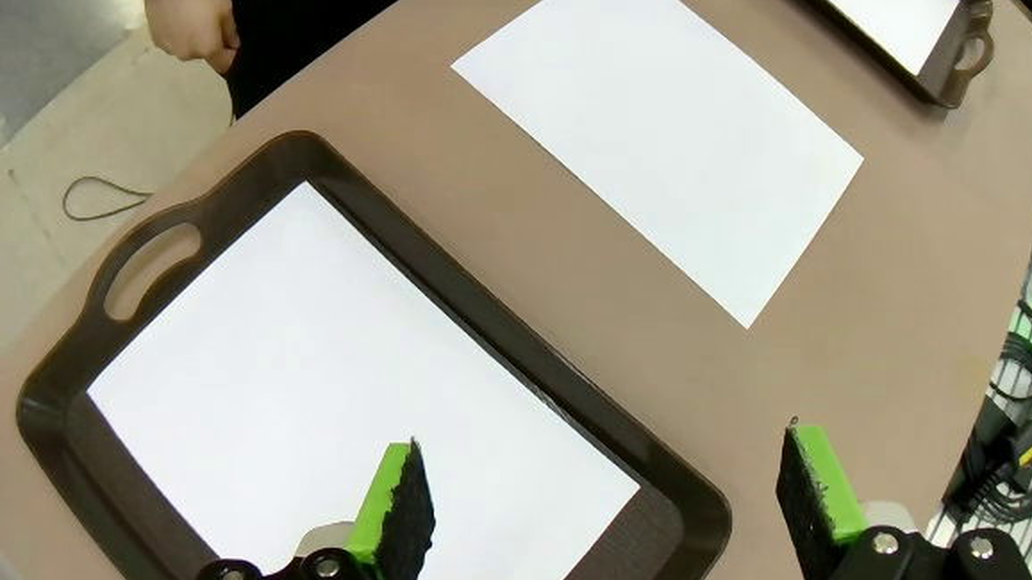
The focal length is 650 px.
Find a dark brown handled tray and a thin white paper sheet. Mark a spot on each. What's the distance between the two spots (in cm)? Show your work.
Dark brown handled tray: pixel (961, 54), depth: about 63.3 cm
Thin white paper sheet: pixel (684, 134), depth: about 50.0 cm
Offset in the image plane: about 38.9 cm
Depth offset = 63.3 - 50.0 = 13.3 cm
Total distance = sqrt(offset in the image plane^2 + depth offset^2) = sqrt(38.9^2 + 13.3^2) = 41.1 cm
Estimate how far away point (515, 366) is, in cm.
39.9
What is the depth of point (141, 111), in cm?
133.7
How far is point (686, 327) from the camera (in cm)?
44.1
